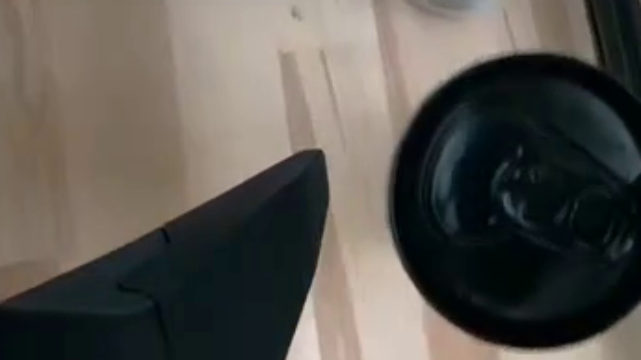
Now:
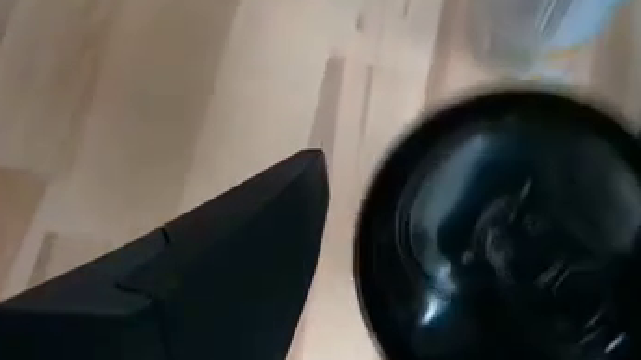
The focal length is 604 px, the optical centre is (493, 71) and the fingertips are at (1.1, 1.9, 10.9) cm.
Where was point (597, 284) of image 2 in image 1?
[605, 209]
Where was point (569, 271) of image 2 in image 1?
[579, 202]
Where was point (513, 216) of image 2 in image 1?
[518, 173]
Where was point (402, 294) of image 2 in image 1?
[441, 254]
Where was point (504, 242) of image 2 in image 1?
[518, 197]
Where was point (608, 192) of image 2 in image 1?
[590, 127]
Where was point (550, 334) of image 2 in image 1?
[574, 257]
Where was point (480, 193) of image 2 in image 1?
[486, 161]
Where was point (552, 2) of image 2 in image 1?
out of view
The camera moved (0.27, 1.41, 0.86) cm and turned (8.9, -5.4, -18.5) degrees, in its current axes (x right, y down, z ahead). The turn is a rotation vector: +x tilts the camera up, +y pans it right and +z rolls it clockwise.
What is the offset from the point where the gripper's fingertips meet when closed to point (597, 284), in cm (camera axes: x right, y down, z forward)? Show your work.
Same point in image 1: (605, 209)
Lens distortion: small
With the camera's turn undone = (605, 209) rotated by (-8.9, 5.4, 18.5) degrees = (602, 355)
Disparity in y = 355 - 284 = 71 px
Pixels from centre = 355 - 71 = 284 px
Depth = (focal length * move down - pixels from centre * move ahead) / disparity = (604 * 1.41 - 284 * 0.86) / 71 = (851.64 - 244.24) / 71 = 607.4 / 71 = 8.6 cm
Right of the camera = (x - centre x) * depth / focal length = (597 - 493) * 8.6 / 604 = 1.5 cm
Down from the camera = (y - centre y) * depth / focal length = (284 - 71) * 8.6 / 604 = 3.0 cm
Offset = (right, down, depth) - fingertips = (1.5, 3.0, 8.6) - (1.1, 1.9, 10.9) = (0.4, 1.1, -2.3) cm
Between the fingers? maybe
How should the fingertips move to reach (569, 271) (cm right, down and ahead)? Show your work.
Same point in image 1: (579, 202)
Lens distortion: small
With the camera's turn undone = (579, 202) rotated by (-8.9, 5.4, 18.5) degrees = (578, 338)
Disparity in y = 338 - 271 = 67 px
Pixels from centre = 338 - 71 = 267 px
Depth = (focal length * move down - pixels from centre * move ahead) / disparity = (604 * 1.41 - 267 * 0.86) / 67 = (851.64 - 229.62) / 67 = 622.02 / 67 = 9.3 cm
Right of the camera = (x - centre x) * depth / focal length = (569 - 493) * 9.3 / 604 = 1.2 cm
Down from the camera = (y - centre y) * depth / focal length = (271 - 71) * 9.3 / 604 = 3.1 cm
Offset = (right, down, depth) - fingertips = (1.2, 3.1, 9.3) - (1.1, 1.9, 10.9) = (0.1, 1.2, -1.6) cm
Between the fingers? yes
